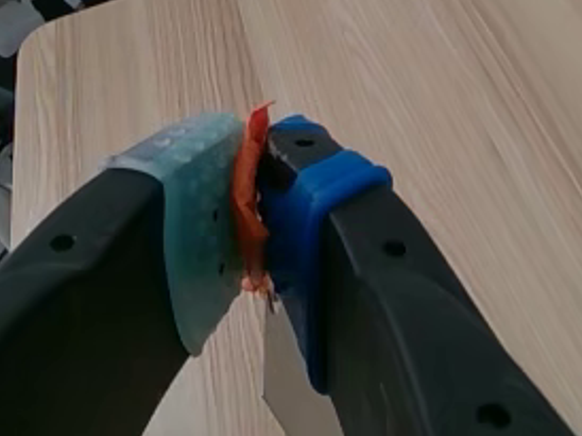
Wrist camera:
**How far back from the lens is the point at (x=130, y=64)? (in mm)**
713 mm

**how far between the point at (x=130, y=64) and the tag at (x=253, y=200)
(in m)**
0.620 m

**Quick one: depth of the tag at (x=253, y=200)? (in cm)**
12.2 cm

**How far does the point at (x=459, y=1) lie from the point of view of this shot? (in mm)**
658 mm

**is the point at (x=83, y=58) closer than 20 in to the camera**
No

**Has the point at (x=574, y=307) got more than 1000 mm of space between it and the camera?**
No

